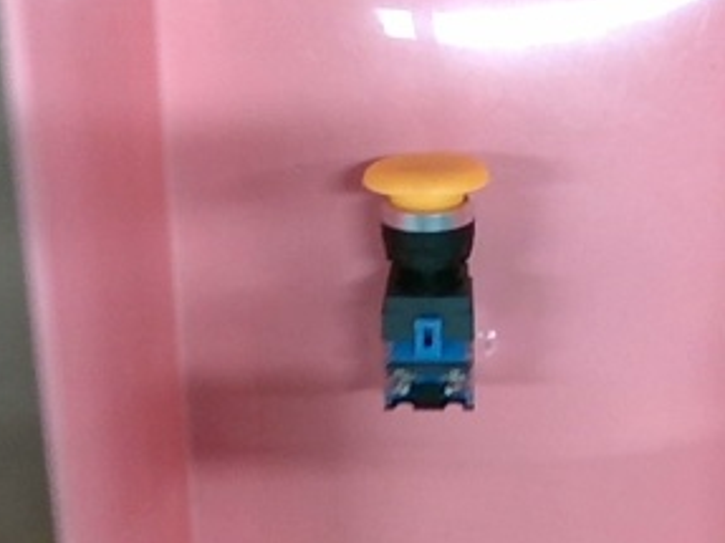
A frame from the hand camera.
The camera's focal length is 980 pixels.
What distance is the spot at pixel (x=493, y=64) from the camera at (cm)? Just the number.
32.0
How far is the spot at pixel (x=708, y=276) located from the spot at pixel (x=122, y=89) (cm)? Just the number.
20.2
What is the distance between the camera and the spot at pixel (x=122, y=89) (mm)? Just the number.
295
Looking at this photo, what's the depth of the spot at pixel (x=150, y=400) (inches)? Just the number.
12.8
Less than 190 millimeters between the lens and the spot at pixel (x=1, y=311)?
Nope
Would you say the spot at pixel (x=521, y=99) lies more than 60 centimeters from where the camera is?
Nope
